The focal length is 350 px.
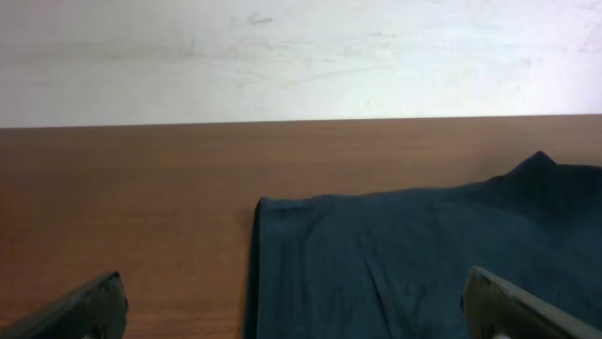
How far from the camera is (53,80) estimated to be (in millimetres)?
577

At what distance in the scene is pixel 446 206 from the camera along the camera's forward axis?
1.333ft

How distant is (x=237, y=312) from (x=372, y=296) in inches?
4.49

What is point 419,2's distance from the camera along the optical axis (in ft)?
1.761

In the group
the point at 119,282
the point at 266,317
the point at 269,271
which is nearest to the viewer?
the point at 119,282

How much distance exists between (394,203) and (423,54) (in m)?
0.298

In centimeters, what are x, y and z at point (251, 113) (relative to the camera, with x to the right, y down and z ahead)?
(-8.9, -10.0, 61.9)

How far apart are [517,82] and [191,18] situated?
562mm

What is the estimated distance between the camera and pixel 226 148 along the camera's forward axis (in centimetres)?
54.4

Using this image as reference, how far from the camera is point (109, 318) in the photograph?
0.286 ft

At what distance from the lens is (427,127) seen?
23.63 inches

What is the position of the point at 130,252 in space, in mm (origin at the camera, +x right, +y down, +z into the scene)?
(-173, 84, 349)

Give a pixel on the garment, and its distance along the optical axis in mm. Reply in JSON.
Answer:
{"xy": [436, 261], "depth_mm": 333}

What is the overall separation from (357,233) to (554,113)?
20.34 inches

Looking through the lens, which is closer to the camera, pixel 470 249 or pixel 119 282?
pixel 119 282

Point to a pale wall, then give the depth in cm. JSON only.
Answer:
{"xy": [296, 35], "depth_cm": 55.6}

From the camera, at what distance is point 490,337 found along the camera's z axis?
0.277 ft

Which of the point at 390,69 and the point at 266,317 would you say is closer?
the point at 266,317

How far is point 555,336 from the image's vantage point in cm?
6.4
